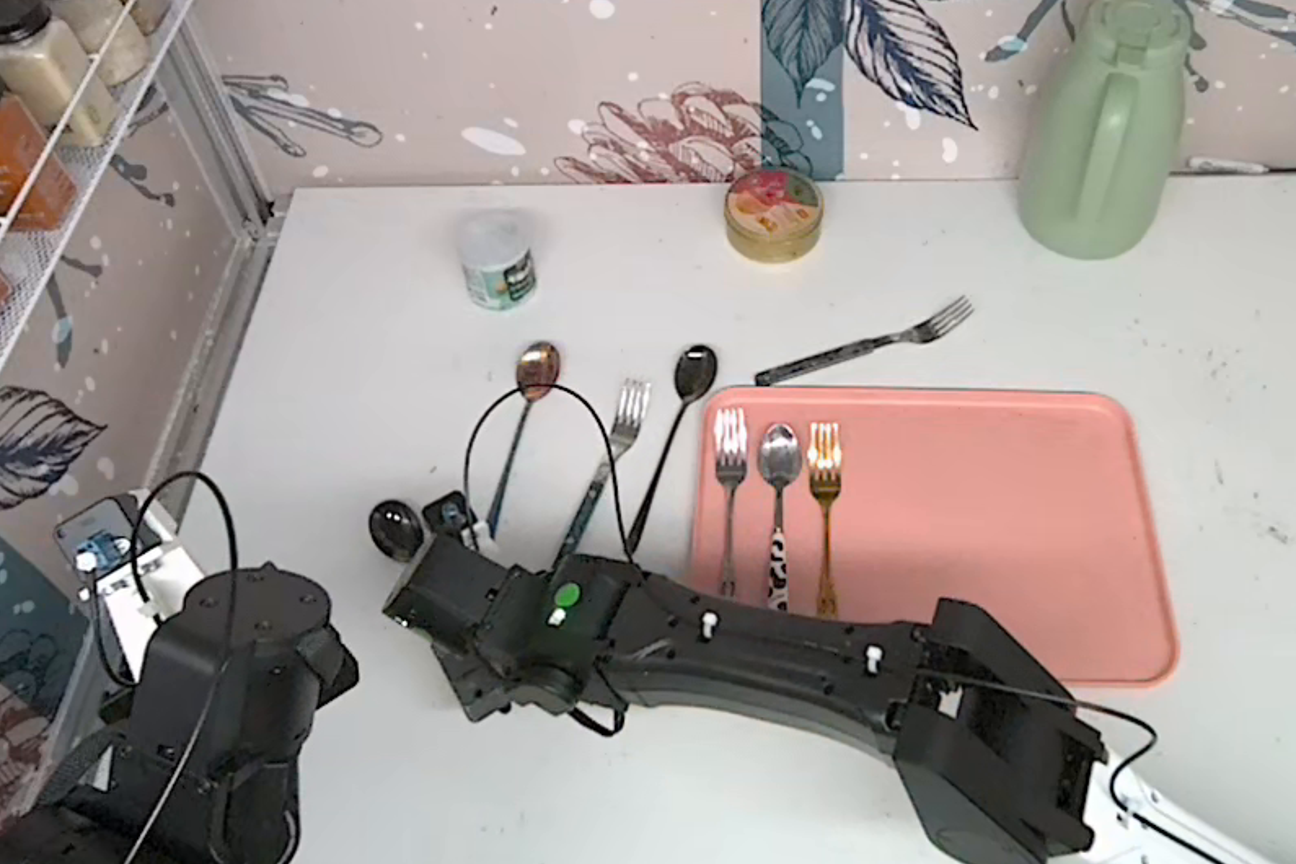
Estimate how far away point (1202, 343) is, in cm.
111.8
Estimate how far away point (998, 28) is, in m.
1.172
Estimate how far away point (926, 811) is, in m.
0.590
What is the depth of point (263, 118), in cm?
120.5
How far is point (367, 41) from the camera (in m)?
1.144
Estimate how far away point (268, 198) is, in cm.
126.8
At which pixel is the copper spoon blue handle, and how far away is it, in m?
(537, 369), 1.082 m
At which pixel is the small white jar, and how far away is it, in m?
(496, 248), 1.111 m
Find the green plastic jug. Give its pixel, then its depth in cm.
(1096, 162), 102.8 cm
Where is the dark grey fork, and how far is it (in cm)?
(938, 325), 112.3 cm
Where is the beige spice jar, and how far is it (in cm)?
(31, 59), 76.8 cm
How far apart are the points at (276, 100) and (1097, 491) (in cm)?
87.2
